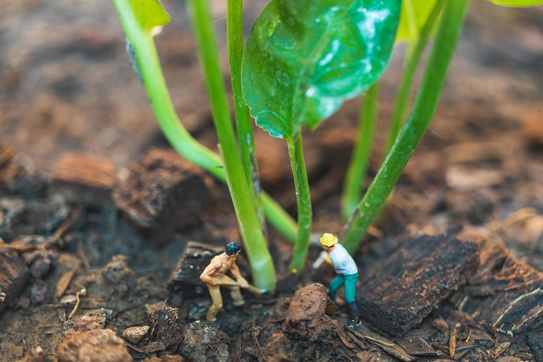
Camera-to-plant stem located at x=360, y=151 range? I need it in m.
0.135 m

I want to know how far the miniature figurine located at x=343, y=276 is from the camera. I need it in m.
0.106 m

From the viewpoint of this shot, is the shirtless miniature figure located at x=224, y=280 under 0.054 m away?
no

